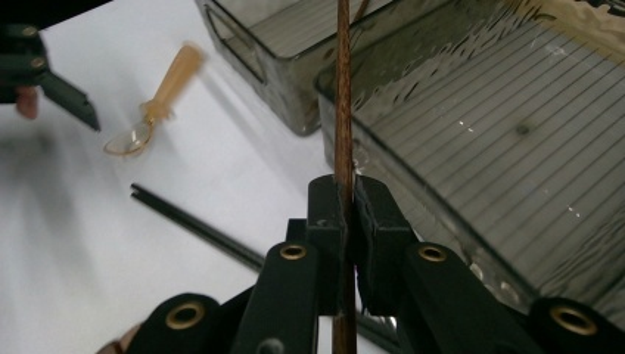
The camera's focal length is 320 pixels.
Relative to the chopstick at pixel (342,89), how far back does pixel (588,152) sit?
By about 3.5 inches.
What's the range from the camera to pixel (541,106)?
It's roughly 9.5 inches from the lens.
Estimate how far from the lens pixel (50,317) is.
It's about 7.9 inches away.
